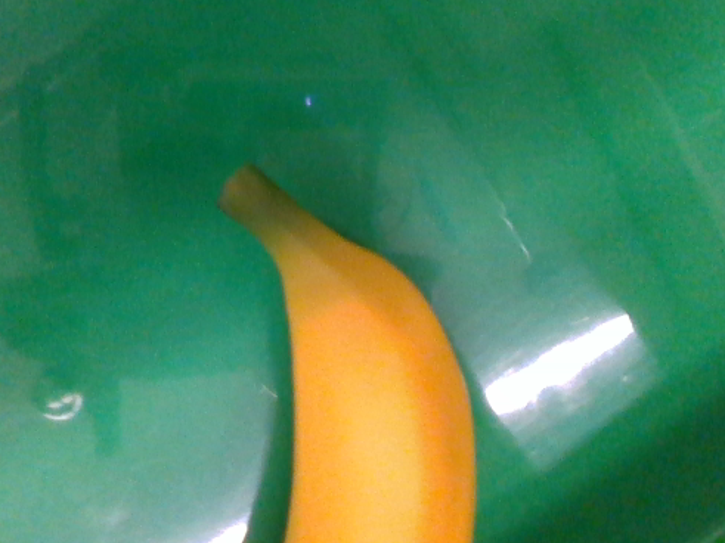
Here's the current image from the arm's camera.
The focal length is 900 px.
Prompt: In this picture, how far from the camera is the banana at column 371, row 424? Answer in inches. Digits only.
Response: 6

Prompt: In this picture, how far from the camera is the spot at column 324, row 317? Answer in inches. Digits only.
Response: 6

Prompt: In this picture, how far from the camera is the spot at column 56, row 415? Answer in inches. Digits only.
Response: 7

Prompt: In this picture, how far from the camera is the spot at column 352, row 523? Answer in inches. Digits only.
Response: 6

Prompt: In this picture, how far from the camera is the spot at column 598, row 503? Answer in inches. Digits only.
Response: 8

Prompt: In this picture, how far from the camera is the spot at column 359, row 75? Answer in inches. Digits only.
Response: 7

